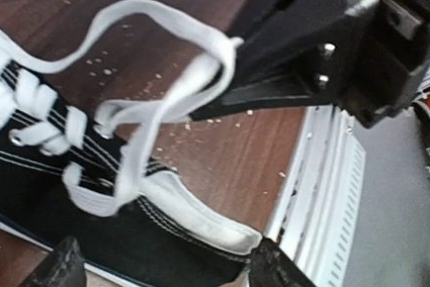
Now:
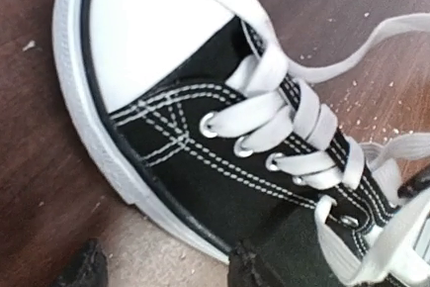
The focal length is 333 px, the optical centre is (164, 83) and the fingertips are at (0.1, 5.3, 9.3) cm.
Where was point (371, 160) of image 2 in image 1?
[102, 127]
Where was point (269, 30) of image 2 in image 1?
[6, 41]
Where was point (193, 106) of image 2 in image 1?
out of view
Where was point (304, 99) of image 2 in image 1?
[23, 84]
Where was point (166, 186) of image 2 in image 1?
out of view
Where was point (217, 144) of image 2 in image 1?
out of view
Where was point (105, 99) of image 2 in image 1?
out of view
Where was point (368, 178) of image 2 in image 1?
[92, 138]
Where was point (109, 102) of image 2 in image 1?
out of view
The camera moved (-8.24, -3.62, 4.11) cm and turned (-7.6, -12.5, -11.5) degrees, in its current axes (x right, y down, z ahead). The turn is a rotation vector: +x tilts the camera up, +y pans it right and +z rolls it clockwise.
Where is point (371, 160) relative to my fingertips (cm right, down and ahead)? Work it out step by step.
Same point in image 1: (102, 127)
Lens distortion: too large to triangulate
Depth ≈ 11.6 cm
Right of the camera ≈ 8.4 cm
Down from the camera ≈ 3.2 cm
Offset = (right, down, depth) - fingertips = (8.4, 3.2, 11.6) - (0.1, 5.3, 9.3) = (8.3, -2.1, 2.3) cm
Between the fingers? no
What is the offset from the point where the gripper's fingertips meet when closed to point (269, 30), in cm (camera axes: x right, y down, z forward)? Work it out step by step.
Same point in image 1: (6, 41)
Lens distortion: too large to triangulate
Depth ≈ 12.6 cm
Right of the camera ≈ 4.1 cm
Down from the camera ≈ -2.1 cm
Offset = (right, down, depth) - fingertips = (4.1, -2.1, 12.6) - (0.1, 5.3, 9.3) = (4.0, -7.4, 3.3) cm
Between the fingers? no
